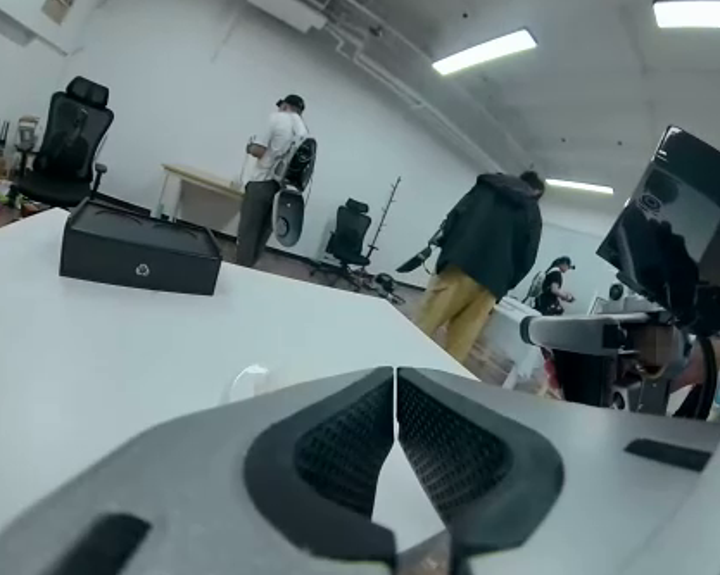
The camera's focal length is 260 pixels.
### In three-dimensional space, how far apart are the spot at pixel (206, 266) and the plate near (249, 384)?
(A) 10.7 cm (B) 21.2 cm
B

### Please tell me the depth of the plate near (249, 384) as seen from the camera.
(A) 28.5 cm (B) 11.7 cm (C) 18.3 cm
A

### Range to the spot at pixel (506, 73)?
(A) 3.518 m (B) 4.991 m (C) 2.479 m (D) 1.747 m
C

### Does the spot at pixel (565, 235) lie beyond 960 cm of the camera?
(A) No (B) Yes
A

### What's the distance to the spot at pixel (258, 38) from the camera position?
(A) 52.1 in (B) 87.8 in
B

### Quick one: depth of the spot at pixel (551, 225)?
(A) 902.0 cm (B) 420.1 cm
B

